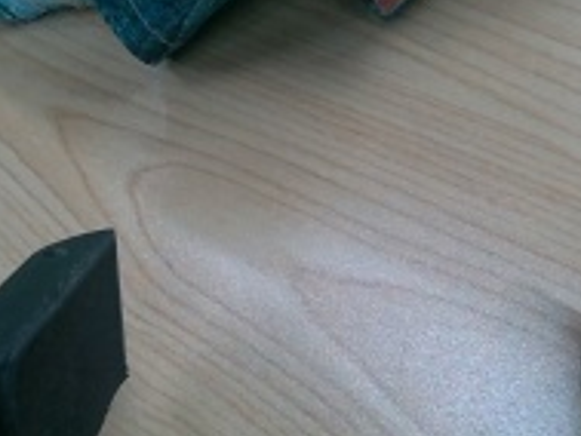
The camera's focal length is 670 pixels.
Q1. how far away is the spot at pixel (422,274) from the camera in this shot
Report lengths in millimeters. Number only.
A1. 117

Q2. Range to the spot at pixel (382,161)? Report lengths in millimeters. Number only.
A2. 132

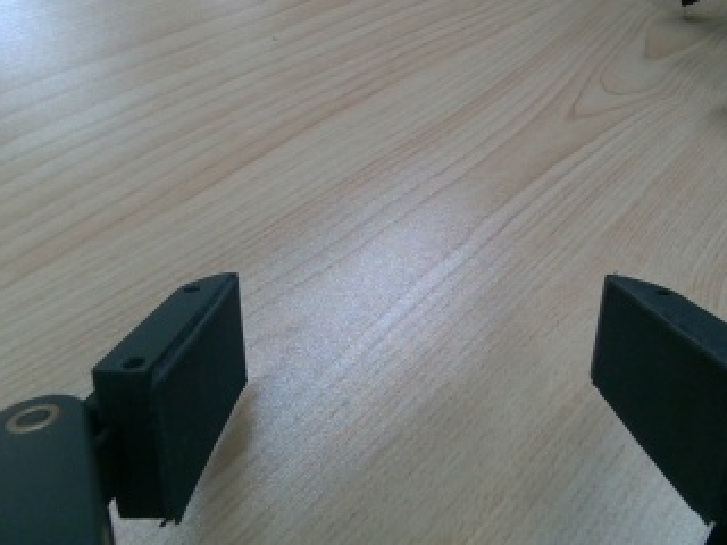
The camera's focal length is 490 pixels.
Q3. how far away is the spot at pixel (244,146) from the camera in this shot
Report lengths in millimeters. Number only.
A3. 161

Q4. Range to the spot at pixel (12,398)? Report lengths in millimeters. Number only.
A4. 109

